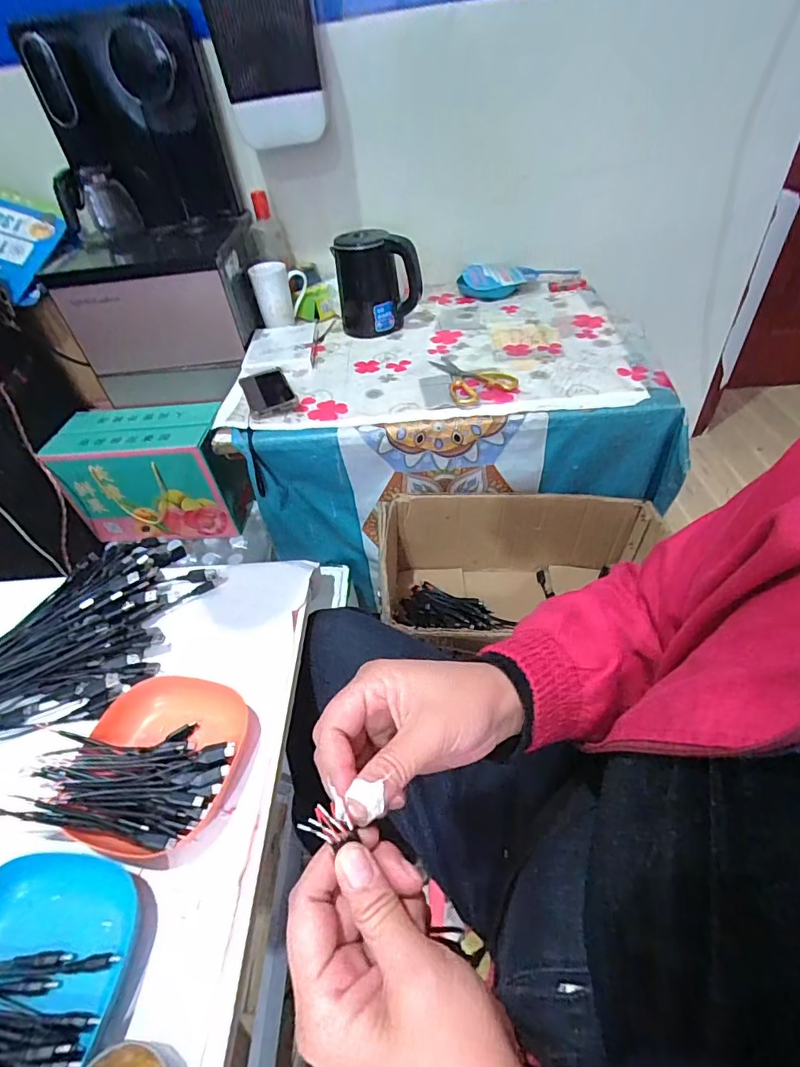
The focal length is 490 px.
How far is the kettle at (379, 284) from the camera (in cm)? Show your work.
Opposite edges: (377, 229), (377, 337)
Real size: about 21.9 cm
Size in pixels = 337 - 229 = 108 px
Depth = focal length * real size / size in pixels = 490 * 21.9 / 108 = 99.4 cm
